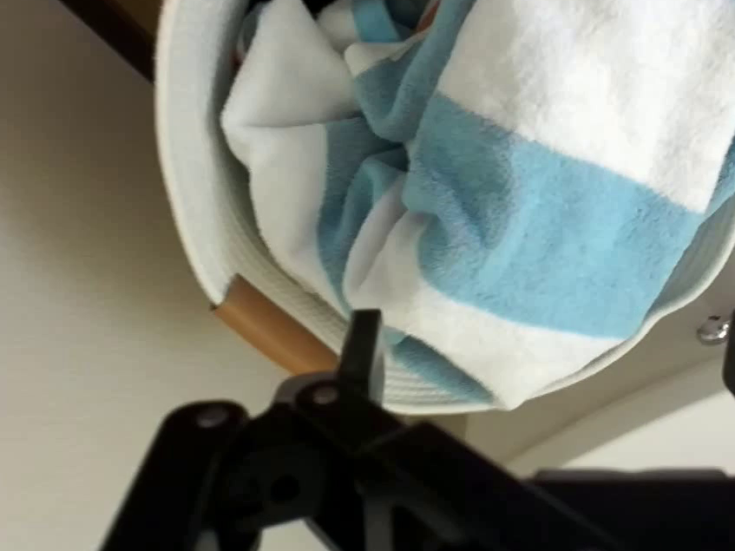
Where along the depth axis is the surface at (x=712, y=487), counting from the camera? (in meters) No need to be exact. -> 0.09 meters
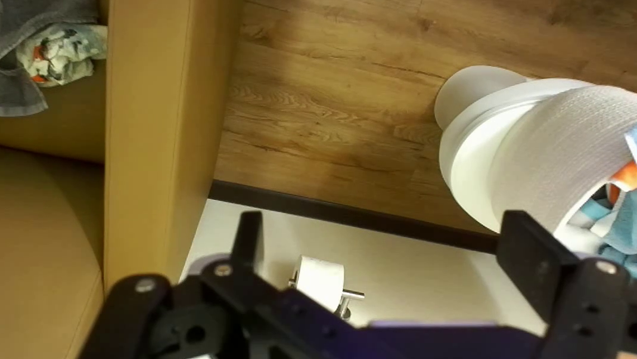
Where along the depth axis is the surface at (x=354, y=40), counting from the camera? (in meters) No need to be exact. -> 1.26 meters
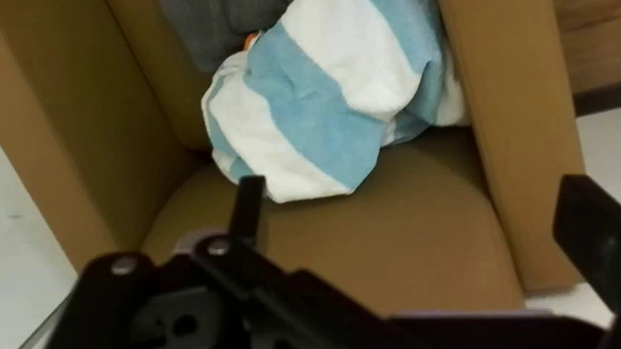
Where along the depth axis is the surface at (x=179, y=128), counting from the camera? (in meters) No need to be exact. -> 1.01 meters
